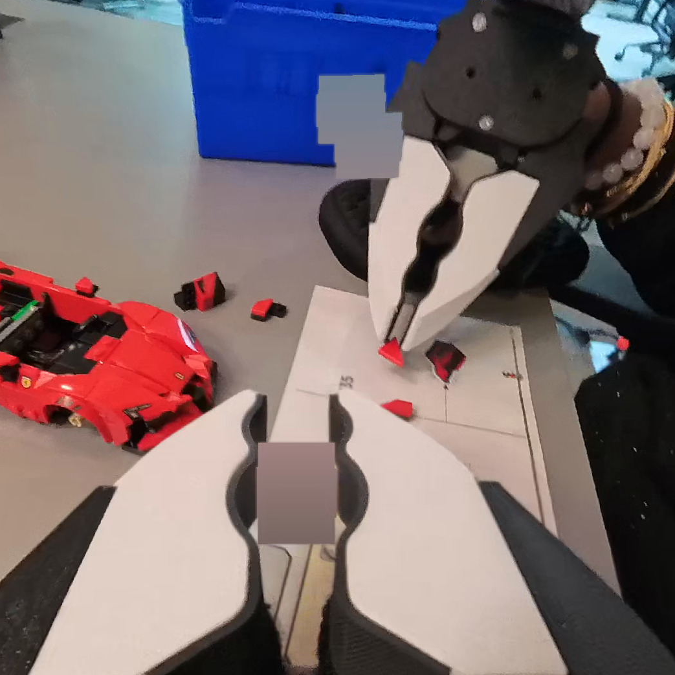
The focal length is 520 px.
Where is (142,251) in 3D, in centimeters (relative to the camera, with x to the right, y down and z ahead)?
(-12.4, -4.8, 33.1)

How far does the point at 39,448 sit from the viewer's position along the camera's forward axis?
0.667ft

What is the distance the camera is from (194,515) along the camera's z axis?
3.25 inches

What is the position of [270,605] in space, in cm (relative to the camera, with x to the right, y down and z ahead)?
(-2.4, 9.6, 16.8)

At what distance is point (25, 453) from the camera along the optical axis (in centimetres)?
20.0

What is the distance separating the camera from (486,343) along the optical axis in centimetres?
31.3

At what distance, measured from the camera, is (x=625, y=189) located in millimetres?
326

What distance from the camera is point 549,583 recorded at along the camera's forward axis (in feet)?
0.24

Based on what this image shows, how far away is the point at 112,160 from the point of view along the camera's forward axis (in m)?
0.42

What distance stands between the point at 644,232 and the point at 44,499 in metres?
0.36

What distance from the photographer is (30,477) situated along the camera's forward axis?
19.2 centimetres

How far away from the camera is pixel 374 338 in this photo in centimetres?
29.9

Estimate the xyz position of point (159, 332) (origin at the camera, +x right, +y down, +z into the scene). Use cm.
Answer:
(-8.2, 0.2, 23.3)
